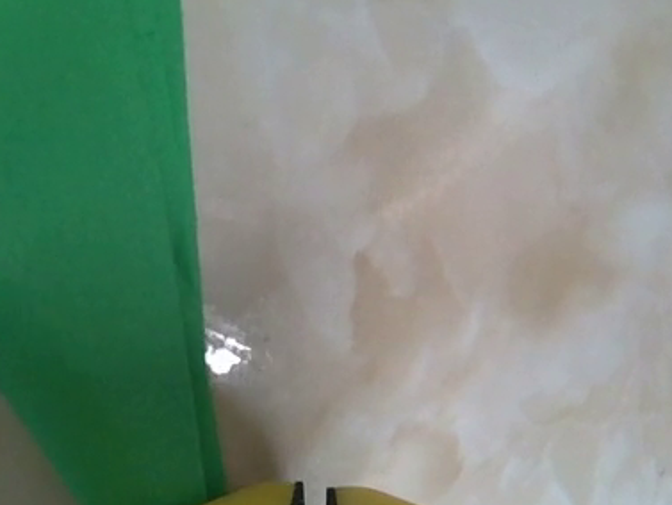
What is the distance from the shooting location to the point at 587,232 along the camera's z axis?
0.13 m

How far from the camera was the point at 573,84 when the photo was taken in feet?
0.41

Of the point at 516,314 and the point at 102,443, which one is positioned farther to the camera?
the point at 516,314

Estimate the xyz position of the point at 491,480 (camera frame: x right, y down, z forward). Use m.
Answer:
(0.028, 0.041, 0.125)

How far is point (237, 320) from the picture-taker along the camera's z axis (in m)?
0.09

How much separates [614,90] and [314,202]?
7.0 centimetres

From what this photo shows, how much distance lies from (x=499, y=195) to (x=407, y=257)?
0.02 meters

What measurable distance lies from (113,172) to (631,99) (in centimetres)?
10.3

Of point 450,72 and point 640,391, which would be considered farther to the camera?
point 640,391

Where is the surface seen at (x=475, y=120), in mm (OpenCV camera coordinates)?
(22, -21, 113)

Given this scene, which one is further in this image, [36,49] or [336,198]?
[336,198]

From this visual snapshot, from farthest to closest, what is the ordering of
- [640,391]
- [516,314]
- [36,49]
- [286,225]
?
[640,391] > [516,314] > [286,225] > [36,49]

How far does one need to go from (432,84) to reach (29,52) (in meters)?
0.06

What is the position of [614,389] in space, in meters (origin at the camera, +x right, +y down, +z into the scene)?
(0.057, 0.028, 0.144)

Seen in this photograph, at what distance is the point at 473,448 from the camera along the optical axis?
4.79 inches

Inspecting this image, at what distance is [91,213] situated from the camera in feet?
0.25

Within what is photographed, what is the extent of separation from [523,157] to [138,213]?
69mm

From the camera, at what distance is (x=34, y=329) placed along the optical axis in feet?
0.25

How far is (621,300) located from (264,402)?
0.08m

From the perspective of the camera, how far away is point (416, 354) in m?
0.11

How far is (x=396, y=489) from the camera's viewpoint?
0.368ft

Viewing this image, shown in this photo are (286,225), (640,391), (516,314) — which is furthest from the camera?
(640,391)

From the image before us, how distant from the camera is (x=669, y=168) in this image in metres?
0.15
